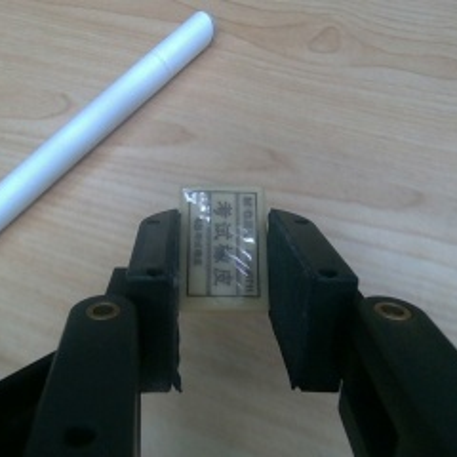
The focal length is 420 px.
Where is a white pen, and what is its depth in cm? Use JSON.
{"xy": [63, 147], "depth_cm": 14.7}
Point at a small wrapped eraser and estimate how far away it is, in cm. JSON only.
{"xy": [225, 244], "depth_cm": 10.5}
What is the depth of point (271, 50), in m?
0.166
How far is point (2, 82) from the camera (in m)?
0.171
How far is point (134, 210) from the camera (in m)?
0.147
